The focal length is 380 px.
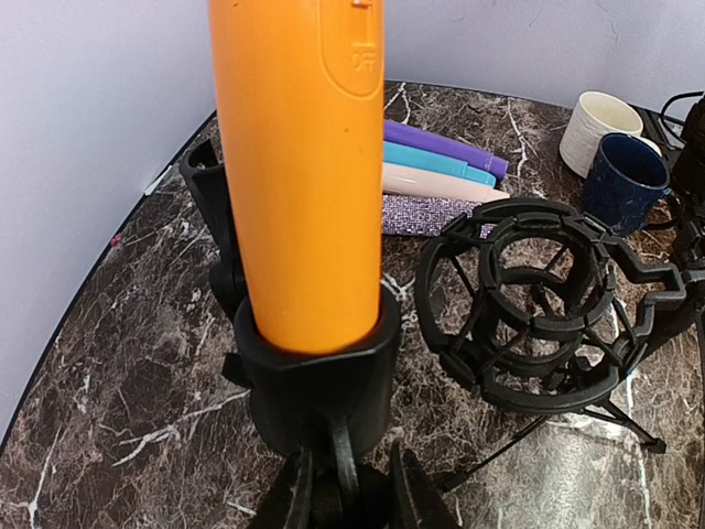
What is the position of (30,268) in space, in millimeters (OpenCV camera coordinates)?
(-373, 2, 343)

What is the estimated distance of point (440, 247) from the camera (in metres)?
0.155

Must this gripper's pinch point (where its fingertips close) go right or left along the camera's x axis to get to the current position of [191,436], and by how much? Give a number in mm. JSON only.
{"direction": "left", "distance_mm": 135}

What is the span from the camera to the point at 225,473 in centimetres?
26.8

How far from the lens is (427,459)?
26.0cm

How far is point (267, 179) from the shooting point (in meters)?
0.060

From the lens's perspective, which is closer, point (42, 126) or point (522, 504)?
point (522, 504)

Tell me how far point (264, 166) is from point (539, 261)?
357 mm

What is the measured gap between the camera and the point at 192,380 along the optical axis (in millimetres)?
319

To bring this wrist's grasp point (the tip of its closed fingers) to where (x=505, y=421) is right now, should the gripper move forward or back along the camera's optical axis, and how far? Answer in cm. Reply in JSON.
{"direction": "forward", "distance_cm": 17.5}

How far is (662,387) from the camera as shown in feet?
0.823

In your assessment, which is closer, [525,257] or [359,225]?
[359,225]

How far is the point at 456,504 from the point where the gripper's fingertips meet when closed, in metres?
0.206

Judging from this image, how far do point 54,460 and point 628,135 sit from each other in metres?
0.711

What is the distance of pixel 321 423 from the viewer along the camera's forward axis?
0.276 ft

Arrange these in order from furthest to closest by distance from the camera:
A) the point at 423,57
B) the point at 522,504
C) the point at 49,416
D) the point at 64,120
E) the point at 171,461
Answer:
the point at 423,57 → the point at 64,120 → the point at 49,416 → the point at 171,461 → the point at 522,504

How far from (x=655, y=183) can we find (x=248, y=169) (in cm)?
44.4

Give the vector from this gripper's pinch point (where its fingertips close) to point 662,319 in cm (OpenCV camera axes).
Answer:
(14.1, -3.0, 3.4)

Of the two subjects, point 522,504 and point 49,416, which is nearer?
point 522,504

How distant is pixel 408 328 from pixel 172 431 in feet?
0.758

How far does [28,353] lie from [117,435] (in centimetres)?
19.2

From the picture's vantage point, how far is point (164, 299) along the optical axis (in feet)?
1.230

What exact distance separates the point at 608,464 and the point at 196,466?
344mm

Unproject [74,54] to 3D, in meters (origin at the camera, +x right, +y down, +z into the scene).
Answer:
(-0.330, -0.259, 0.330)

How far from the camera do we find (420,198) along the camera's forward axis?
0.362 metres

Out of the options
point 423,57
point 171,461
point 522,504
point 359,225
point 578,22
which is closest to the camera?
point 359,225

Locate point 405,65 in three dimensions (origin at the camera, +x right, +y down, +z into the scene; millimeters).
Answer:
(111, -356, 603)
